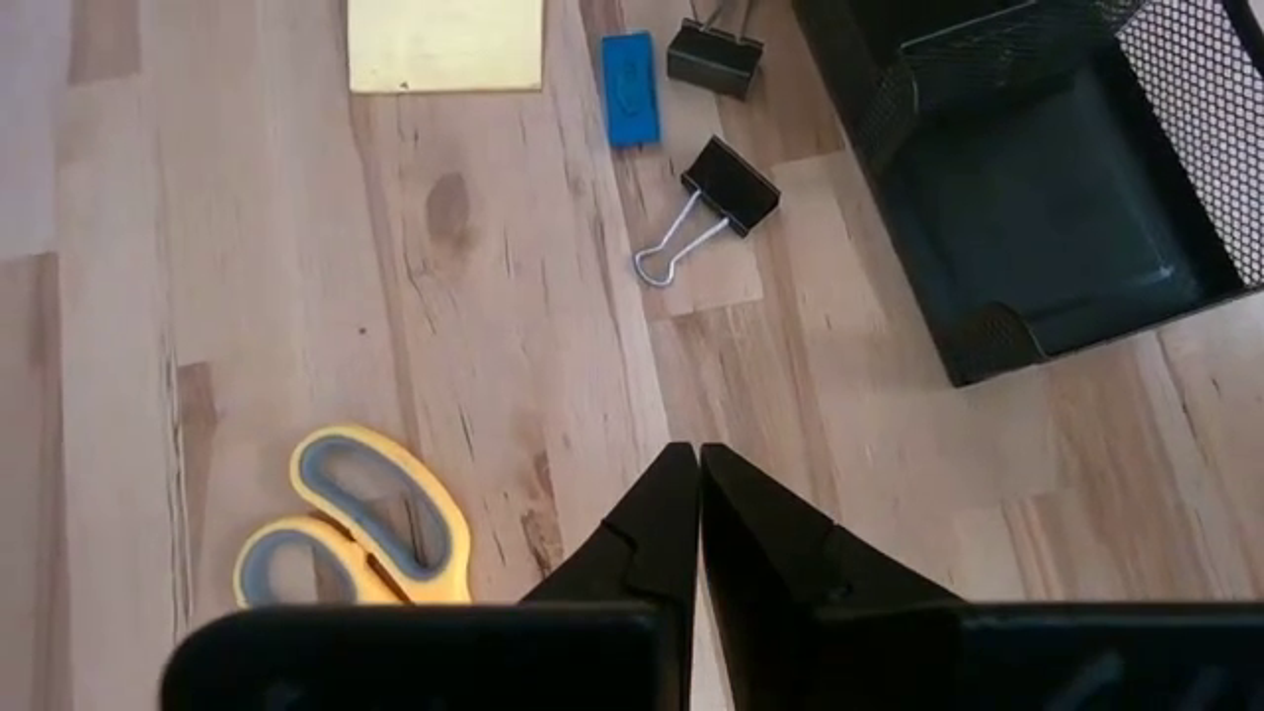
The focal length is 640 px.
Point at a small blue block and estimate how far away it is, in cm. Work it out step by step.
Location: (625, 48)
Opposite edges: (605, 92), (655, 87)
Apparent size = sqrt((655 - 605)**2 + (92 - 87)**2) = 50 px
True size ~ 1.9 cm
Distance from the camera = focal length * true size / apparent size = 640 * 1.9 / 50 = 24.3 cm
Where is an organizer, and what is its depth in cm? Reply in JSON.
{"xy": [1055, 117], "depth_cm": 23.4}
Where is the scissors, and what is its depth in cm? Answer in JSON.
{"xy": [352, 544], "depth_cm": 21.8}
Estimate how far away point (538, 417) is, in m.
0.23
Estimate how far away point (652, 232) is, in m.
0.24
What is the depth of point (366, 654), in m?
0.03
